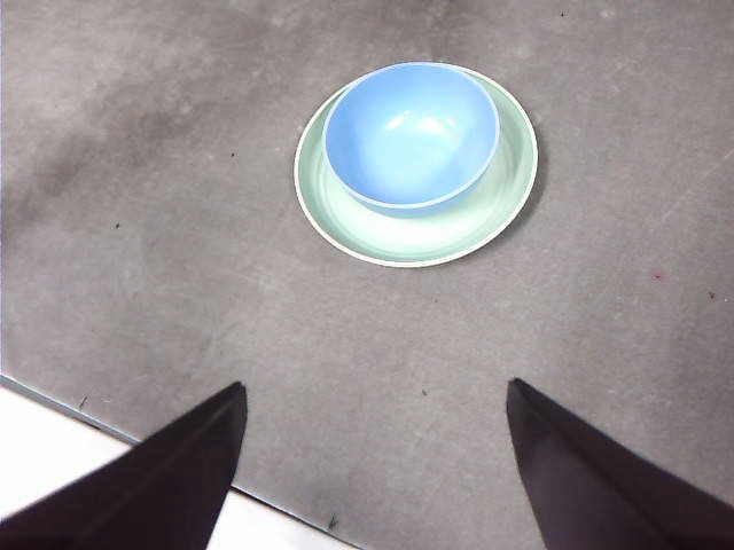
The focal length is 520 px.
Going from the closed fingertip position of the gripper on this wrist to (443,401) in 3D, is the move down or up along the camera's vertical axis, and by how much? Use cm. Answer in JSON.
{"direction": "down", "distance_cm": 6.3}

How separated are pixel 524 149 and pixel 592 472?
380mm

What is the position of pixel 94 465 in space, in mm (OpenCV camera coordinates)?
(-210, 144, 387)

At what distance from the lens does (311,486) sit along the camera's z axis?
0.36 m

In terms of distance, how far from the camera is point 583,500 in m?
0.09

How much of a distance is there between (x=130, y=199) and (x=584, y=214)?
0.40 m

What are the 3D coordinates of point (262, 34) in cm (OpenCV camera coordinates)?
(-12.0, -25.1, 54.7)

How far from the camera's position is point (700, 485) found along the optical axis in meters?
0.33

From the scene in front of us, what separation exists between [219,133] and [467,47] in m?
0.25

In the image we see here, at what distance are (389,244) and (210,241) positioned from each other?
158mm

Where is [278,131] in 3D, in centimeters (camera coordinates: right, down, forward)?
(-9.3, -13.6, 49.3)

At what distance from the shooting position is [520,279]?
401 millimetres

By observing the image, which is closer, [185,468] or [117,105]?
[185,468]

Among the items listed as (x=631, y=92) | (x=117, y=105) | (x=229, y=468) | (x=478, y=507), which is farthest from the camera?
(x=117, y=105)

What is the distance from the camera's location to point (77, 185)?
497 millimetres

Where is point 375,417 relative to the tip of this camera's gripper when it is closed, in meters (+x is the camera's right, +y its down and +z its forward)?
(-0.001, 0.075, 0.250)

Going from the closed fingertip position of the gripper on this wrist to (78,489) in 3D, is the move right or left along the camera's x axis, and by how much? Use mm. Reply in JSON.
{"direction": "left", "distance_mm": 45}

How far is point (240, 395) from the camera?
0.12 m

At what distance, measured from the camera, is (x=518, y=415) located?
11.2cm

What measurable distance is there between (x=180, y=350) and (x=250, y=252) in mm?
97

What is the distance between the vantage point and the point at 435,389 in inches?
14.79

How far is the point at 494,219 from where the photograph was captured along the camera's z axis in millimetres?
413

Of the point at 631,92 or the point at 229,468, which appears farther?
the point at 631,92

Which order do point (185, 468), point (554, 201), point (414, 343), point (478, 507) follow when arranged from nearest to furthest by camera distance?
point (185, 468)
point (478, 507)
point (414, 343)
point (554, 201)

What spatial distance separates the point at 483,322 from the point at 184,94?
37.7cm

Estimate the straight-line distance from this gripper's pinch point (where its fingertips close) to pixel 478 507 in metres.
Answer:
0.26

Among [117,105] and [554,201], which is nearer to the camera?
[554,201]
